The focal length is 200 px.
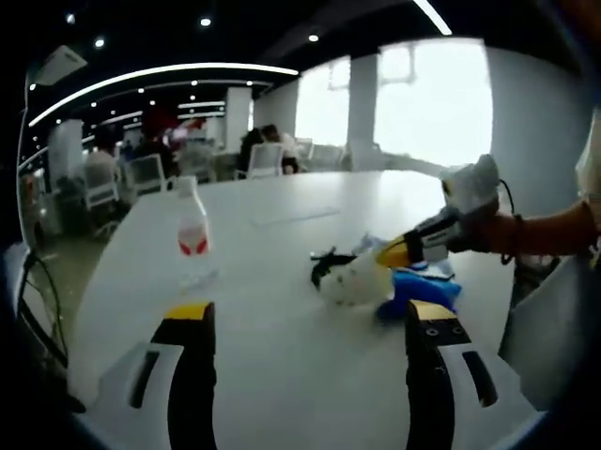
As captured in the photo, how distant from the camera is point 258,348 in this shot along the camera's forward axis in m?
0.197

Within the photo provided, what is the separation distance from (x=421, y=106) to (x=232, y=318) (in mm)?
2802

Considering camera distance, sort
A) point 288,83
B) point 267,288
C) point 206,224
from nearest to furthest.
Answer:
point 206,224 < point 267,288 < point 288,83

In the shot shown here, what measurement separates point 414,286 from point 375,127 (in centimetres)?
292.4

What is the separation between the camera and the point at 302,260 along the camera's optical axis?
381 mm

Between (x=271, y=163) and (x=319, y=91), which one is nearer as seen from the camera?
(x=271, y=163)

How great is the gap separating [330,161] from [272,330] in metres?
2.698

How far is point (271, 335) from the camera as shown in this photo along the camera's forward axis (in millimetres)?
219

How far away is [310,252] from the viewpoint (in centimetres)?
40.6

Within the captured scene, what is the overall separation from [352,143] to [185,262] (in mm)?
1505

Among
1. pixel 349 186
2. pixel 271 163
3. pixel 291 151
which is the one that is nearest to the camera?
pixel 349 186

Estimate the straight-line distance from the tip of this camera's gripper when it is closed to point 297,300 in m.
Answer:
0.172

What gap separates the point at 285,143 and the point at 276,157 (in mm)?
605

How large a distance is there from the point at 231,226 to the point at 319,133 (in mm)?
3691

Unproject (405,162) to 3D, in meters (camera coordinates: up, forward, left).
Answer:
(0.766, 2.377, -1.293)

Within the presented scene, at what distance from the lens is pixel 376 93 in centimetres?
244.7

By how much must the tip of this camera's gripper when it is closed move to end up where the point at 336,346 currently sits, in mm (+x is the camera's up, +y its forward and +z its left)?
(-104, 82, -37)

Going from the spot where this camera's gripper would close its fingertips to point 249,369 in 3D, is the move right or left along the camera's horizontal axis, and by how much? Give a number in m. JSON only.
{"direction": "left", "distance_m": 0.063}

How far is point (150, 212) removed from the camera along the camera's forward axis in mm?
561

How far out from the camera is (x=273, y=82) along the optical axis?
14.686ft

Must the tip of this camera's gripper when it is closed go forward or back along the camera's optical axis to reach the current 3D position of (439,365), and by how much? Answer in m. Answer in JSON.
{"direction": "back", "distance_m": 0.078}

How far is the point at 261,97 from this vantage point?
17.795 ft

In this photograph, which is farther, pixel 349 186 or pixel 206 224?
pixel 349 186

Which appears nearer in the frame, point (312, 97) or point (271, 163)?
point (271, 163)

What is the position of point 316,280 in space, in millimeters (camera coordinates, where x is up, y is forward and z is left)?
(-100, 315, -13)

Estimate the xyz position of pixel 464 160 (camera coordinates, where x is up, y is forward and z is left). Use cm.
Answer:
(66.8, 167.5, -176.1)

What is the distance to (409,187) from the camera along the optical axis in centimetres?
111.2
